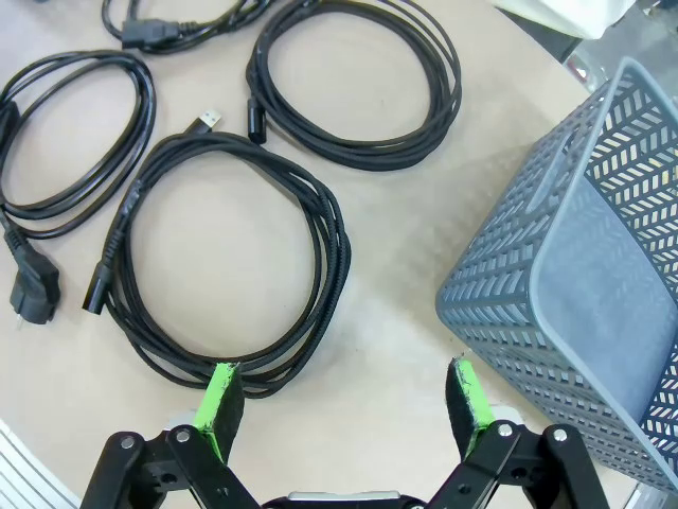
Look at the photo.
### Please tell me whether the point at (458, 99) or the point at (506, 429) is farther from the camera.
I'd go with the point at (458, 99).

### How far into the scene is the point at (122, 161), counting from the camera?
Roughly 23.9 cm.

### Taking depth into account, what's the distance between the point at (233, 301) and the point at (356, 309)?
Around 8.2 cm, point to point.

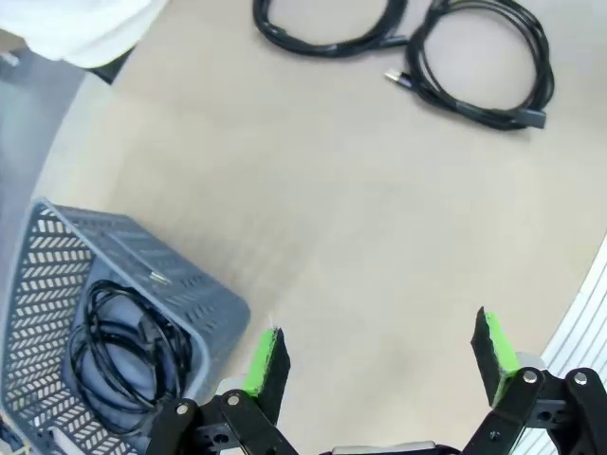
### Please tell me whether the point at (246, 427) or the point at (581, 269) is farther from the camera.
I'd go with the point at (581, 269).

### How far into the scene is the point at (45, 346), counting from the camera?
Roughly 33.3 cm.

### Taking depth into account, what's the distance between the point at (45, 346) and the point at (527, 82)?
Around 64.7 cm, point to point.

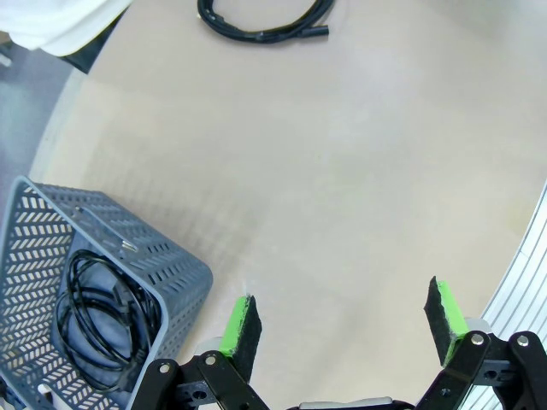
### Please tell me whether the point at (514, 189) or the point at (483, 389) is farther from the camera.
I'd go with the point at (483, 389).

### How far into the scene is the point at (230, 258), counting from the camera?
Roughly 33.2 cm.

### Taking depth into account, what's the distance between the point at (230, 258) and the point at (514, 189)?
Around 33.3 cm, point to point.

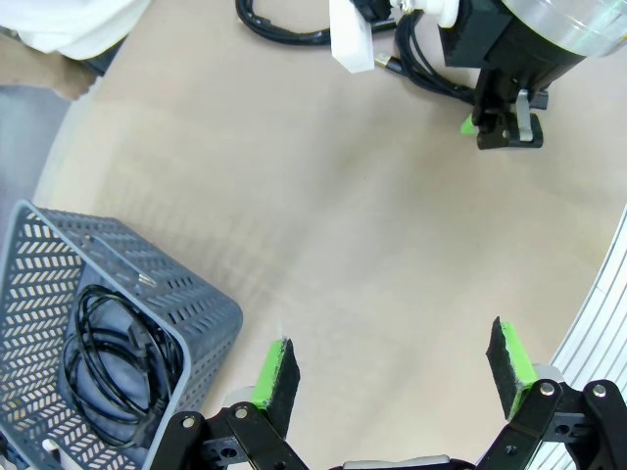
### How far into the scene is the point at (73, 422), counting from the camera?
Roughly 35.4 cm.

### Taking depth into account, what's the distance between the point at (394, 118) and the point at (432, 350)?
Around 21.5 cm, point to point.

